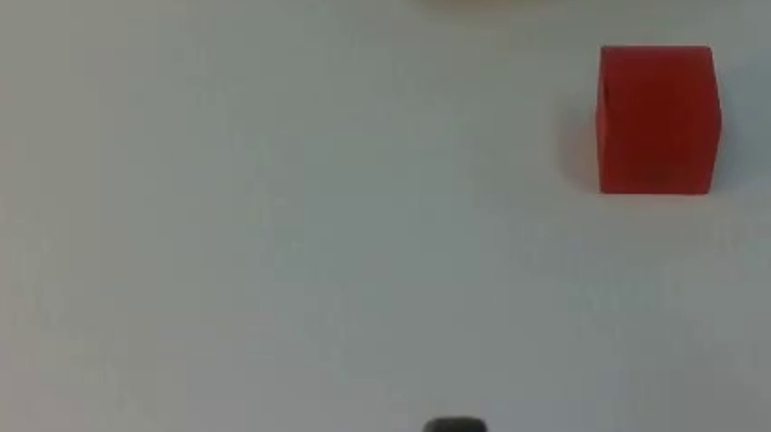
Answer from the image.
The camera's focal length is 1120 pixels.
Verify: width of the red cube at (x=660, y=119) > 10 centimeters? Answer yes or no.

no

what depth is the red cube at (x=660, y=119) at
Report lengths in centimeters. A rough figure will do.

approx. 48 centimeters

